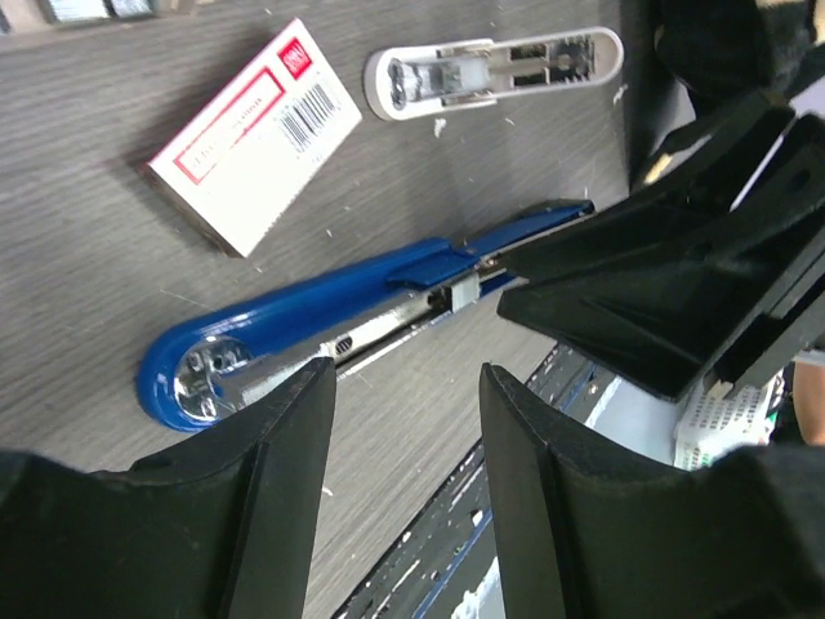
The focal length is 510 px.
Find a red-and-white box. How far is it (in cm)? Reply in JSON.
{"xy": [245, 157], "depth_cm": 15.1}
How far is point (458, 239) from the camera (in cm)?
26.9
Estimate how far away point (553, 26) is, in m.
0.30
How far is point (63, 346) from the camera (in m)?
0.14
